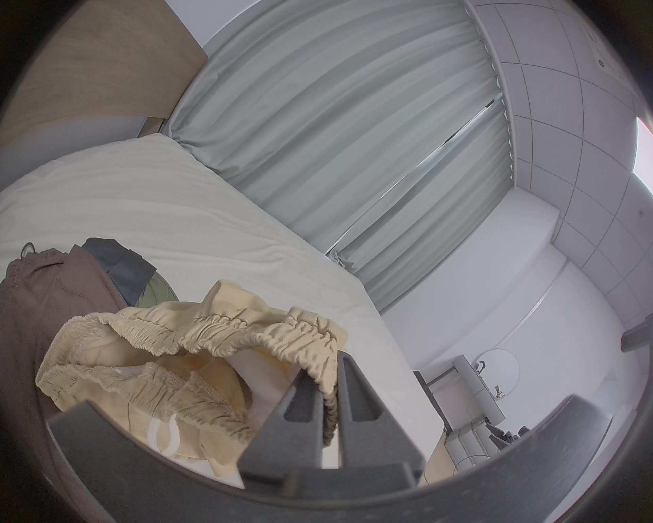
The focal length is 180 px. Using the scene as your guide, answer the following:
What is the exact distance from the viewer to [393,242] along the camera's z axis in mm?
1673

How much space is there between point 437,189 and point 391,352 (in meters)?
1.387

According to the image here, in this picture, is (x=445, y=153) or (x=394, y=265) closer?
(x=445, y=153)

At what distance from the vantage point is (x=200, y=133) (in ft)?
2.291

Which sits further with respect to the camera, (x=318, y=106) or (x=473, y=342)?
(x=473, y=342)

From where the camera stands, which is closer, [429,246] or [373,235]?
[373,235]

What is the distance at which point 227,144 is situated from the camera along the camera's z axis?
800 mm

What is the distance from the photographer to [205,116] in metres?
0.657

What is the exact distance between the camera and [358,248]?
4.980 ft

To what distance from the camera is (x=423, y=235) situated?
171.1 centimetres

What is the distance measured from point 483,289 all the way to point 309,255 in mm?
2169

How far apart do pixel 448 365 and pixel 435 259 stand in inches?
56.03

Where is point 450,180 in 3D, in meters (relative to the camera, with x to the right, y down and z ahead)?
(1.134, -0.744, 1.317)

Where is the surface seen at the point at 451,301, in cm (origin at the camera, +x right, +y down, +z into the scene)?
(156.7, 49.6, 189.8)

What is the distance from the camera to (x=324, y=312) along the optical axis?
0.742 m

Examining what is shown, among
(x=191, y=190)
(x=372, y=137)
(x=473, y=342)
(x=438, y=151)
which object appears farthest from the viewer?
(x=473, y=342)

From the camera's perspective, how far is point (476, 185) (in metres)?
1.452

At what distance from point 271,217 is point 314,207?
1.005 ft

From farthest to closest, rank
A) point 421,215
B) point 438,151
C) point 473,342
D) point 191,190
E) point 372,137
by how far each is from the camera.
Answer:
point 473,342 > point 421,215 > point 438,151 > point 372,137 > point 191,190

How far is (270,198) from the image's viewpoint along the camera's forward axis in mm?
1095

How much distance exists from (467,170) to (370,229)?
3.831 ft

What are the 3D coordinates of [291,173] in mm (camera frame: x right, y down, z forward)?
(-222, -554, 1028)

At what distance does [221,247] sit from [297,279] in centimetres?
35.4
